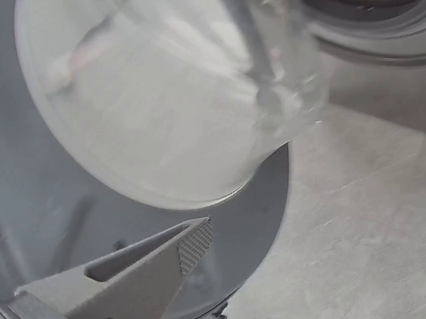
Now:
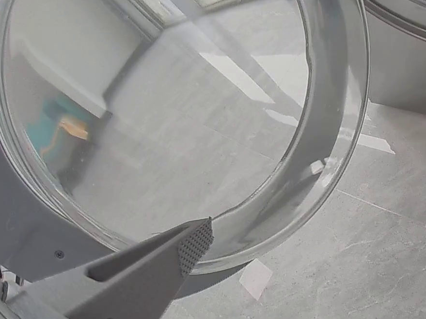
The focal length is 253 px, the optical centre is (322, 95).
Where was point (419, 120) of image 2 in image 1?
[328, 107]
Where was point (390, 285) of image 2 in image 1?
[286, 241]
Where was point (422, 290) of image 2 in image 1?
[310, 247]
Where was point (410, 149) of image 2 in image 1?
[316, 130]
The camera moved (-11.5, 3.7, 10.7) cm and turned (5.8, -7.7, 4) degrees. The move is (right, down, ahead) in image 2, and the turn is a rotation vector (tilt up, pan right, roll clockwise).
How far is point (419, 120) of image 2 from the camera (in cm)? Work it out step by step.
In image 1: (328, 107)
Lens distortion: too large to triangulate
Estimated depth ≈ 57.4 cm
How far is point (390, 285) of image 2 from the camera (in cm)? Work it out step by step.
In image 1: (286, 241)
Lens distortion: too large to triangulate
Estimated depth ≈ 39.7 cm
